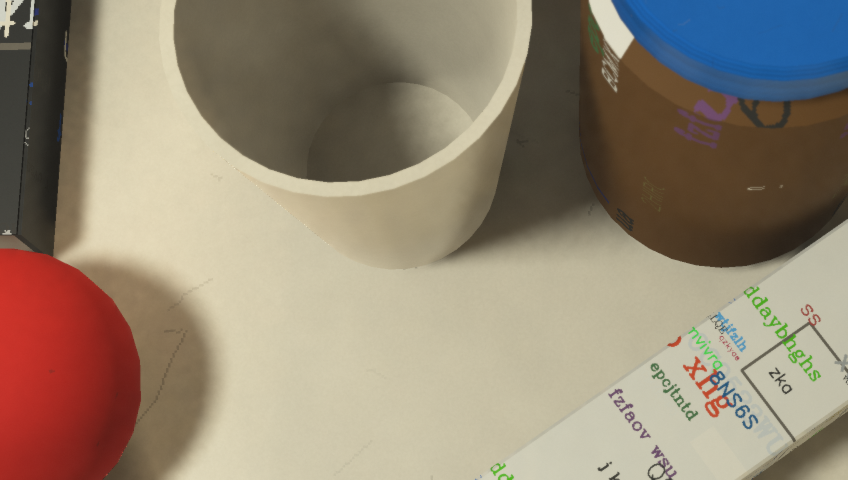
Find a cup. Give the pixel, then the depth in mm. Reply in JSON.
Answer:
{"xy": [356, 110], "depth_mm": 442}

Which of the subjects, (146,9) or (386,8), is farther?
(146,9)

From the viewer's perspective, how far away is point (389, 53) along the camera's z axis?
428 millimetres

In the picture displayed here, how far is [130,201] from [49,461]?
0.091 metres

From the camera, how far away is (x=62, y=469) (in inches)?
15.02

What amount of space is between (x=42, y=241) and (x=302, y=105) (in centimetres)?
7.8

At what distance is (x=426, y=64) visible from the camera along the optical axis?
0.429m

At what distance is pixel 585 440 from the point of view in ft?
1.237

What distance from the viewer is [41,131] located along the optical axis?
1.425ft

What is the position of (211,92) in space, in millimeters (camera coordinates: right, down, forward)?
(-47, -32, 360)

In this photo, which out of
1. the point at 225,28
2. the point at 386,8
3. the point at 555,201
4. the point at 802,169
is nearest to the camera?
the point at 802,169

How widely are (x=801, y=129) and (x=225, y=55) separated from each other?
0.434 ft

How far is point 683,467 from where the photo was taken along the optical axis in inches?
14.71

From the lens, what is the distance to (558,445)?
0.377m

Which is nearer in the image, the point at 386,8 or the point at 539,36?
the point at 386,8

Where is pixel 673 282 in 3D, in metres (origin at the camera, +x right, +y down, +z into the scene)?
(0.065, 0.011, 0.427)

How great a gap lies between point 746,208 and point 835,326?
37mm

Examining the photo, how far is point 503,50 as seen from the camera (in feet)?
1.206
